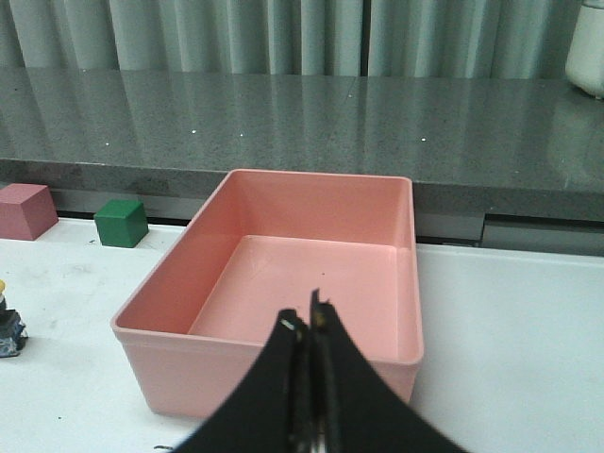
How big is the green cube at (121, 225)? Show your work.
Actual size: about 6.6 cm
Edges: (121, 200), (121, 246)
Size in the image = 246 - 200 = 46 px
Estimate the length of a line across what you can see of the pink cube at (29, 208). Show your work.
Actual size: about 8.2 cm
Edges: (29, 184), (29, 239)
Size in the image = 239 - 184 = 55 px
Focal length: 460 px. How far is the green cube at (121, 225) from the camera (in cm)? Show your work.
Distance from the camera = focal length * actual size / size in the image = 460 * 6.6 / 46 = 66.0 cm
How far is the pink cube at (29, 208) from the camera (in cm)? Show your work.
Distance from the camera = focal length * actual size / size in the image = 460 * 8.2 / 55 = 68.6 cm
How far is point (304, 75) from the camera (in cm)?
120.0
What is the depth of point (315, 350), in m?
0.094
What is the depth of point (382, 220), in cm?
61.3
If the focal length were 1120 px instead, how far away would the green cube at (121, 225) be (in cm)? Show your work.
Distance from the camera = focal length * actual size / size in the image = 1120 * 6.6 / 46 = 160.7 cm
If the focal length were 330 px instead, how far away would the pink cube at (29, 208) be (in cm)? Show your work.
Distance from the camera = focal length * actual size / size in the image = 330 * 8.2 / 55 = 49.2 cm
